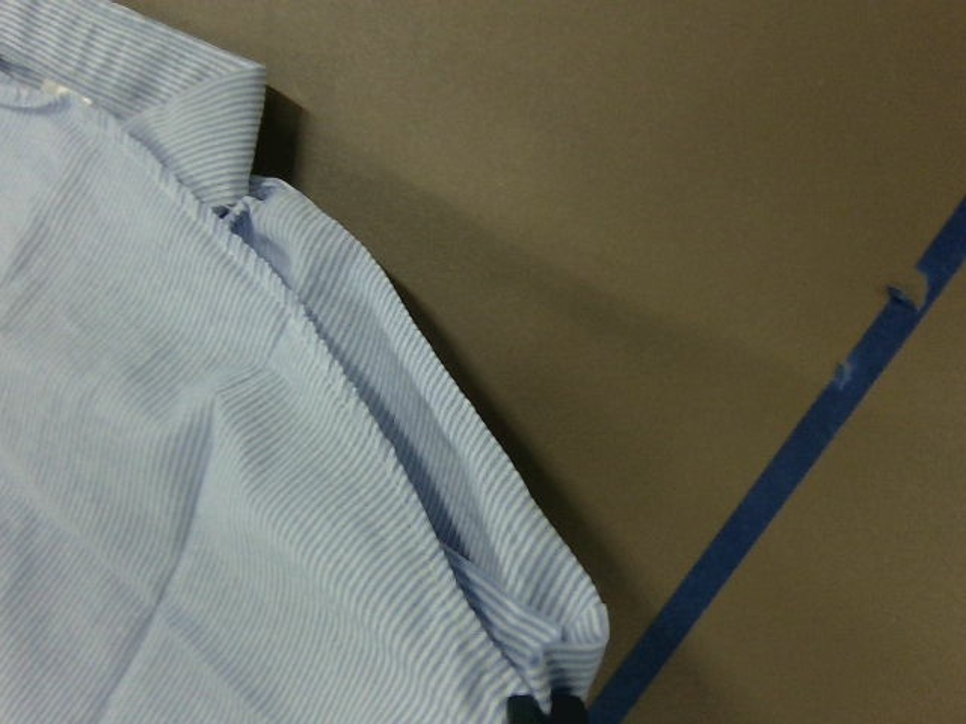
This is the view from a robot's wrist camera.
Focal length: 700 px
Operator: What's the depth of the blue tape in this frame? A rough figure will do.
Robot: about 20 centimeters
